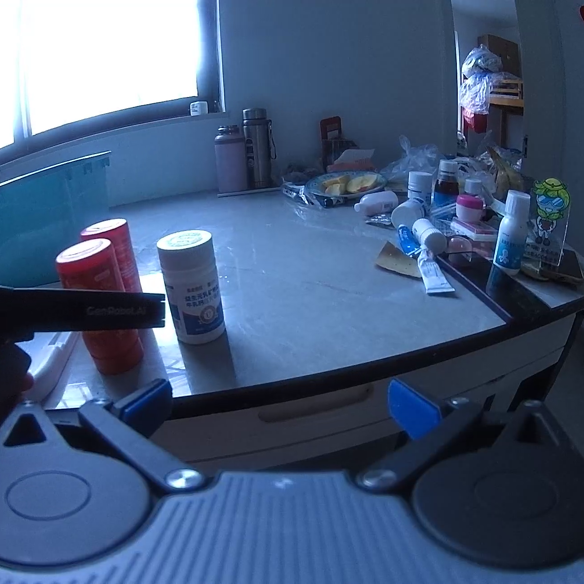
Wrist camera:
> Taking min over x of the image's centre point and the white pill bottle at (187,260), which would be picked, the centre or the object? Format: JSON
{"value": "the object"}
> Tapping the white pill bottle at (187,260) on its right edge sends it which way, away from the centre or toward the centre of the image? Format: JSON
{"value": "away from the centre"}
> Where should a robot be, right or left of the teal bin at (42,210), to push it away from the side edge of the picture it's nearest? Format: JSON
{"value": "left"}
